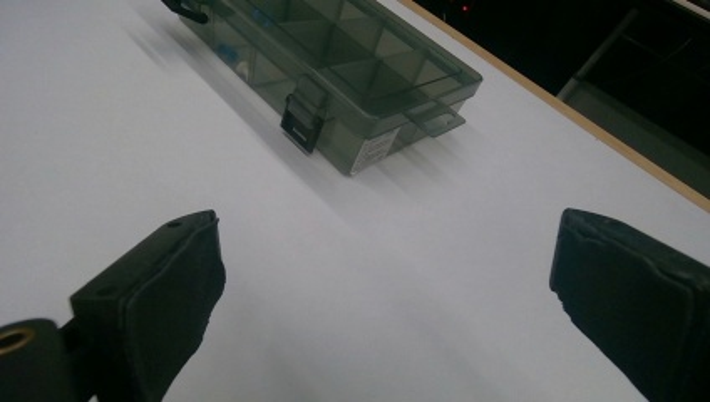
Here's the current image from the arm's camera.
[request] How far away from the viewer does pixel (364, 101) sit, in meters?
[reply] 0.193 m.
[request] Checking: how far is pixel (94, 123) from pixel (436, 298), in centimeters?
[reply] 19.7 cm.
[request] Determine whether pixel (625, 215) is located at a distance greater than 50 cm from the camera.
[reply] No.
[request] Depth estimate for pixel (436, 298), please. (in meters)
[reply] 0.182 m.
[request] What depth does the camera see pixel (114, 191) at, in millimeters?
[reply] 165 mm.
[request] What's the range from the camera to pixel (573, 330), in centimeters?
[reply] 19.7 cm.
